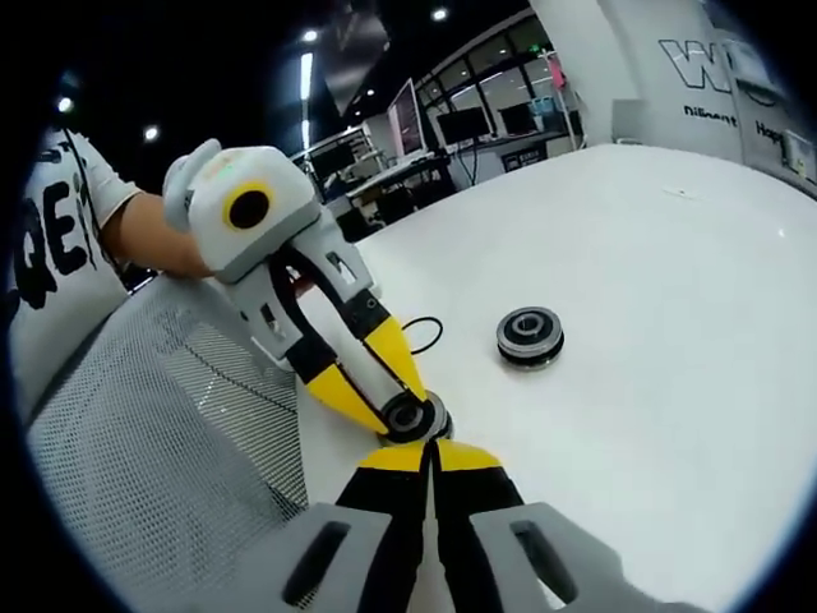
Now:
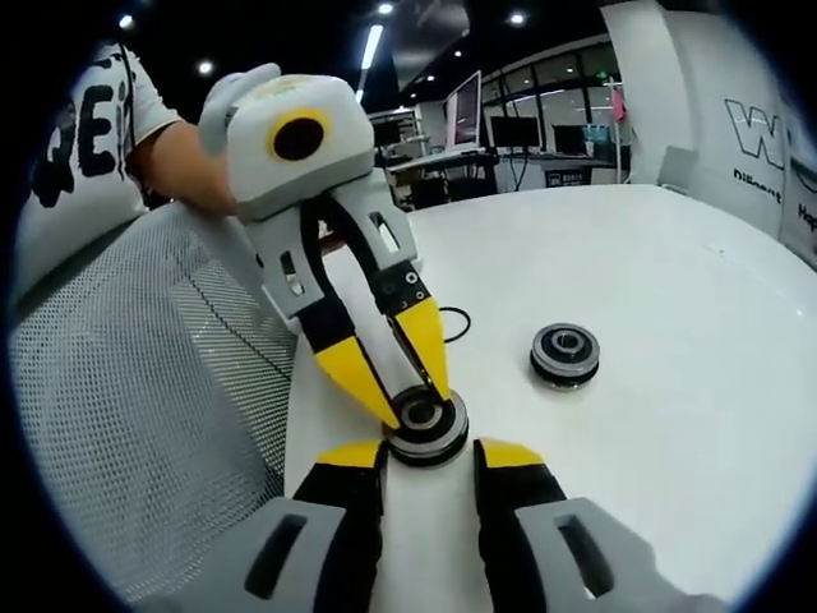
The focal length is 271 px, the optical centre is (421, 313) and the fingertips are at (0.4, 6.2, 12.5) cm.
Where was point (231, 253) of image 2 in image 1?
[218, 312]
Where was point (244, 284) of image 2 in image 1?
[237, 337]
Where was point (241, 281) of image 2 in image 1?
[234, 335]
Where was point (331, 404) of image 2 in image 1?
[335, 424]
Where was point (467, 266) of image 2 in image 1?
[431, 274]
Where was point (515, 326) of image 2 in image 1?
[480, 319]
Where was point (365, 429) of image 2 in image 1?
[367, 440]
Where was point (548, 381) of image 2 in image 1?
[516, 364]
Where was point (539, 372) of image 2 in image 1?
[507, 357]
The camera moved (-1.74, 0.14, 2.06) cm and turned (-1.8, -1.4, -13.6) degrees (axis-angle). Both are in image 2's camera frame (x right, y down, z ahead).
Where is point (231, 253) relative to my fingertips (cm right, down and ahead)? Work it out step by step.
Same point in image 1: (218, 312)
Lens distortion: too large to triangulate
Depth ≈ 22.9 cm
Right of the camera ≈ -19.9 cm
Down from the camera ≈ -6.3 cm
Offset = (right, down, depth) - fingertips = (-19.9, -6.3, 22.9) - (0.4, 6.2, 12.5) = (-20.3, -12.5, 10.4) cm
Between the fingers? no
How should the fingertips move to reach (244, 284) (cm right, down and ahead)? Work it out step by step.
Same point in image 1: (237, 337)
Lens distortion: too large to triangulate
Depth ≈ 23.7 cm
Right of the camera ≈ -18.4 cm
Down from the camera ≈ -3.1 cm
Offset = (right, down, depth) - fingertips = (-18.4, -3.1, 23.7) - (0.4, 6.2, 12.5) = (-18.8, -9.3, 11.2) cm
Between the fingers? no
